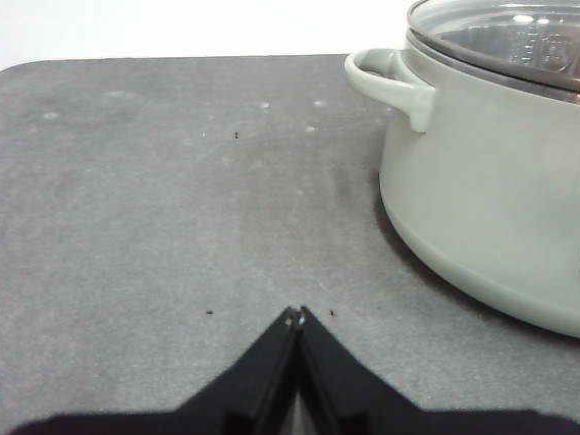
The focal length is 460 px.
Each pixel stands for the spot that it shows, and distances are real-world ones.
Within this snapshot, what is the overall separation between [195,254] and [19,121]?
0.324 meters

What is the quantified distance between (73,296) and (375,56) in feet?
0.769

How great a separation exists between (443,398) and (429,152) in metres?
0.125

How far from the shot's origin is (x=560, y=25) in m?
0.334

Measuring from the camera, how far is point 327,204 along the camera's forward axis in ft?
1.201

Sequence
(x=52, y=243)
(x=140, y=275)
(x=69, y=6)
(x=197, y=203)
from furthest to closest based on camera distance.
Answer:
(x=69, y=6) → (x=197, y=203) → (x=52, y=243) → (x=140, y=275)

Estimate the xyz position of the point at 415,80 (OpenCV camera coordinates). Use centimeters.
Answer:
(6.6, -7.2, 24.6)

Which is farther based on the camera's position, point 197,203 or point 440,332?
point 197,203

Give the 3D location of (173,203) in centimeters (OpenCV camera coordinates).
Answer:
(-9.3, -1.1, 37.0)

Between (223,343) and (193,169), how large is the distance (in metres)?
0.204

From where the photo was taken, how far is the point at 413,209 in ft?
0.891

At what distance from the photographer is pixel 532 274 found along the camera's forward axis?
219 millimetres

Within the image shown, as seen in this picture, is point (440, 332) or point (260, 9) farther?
point (260, 9)

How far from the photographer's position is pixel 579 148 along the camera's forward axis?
7.28 inches

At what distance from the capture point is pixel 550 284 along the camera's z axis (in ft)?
0.710

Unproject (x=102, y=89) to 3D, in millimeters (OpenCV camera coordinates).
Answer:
(-237, -162, 596)

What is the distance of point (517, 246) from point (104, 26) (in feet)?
2.201

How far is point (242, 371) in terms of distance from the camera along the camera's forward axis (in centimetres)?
9.1

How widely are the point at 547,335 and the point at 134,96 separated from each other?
50.7 cm

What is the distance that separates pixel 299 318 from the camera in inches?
4.79

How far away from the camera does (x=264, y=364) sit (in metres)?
0.094

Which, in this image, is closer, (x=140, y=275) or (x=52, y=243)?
(x=140, y=275)

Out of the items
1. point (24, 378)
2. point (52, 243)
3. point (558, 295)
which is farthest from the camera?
point (52, 243)
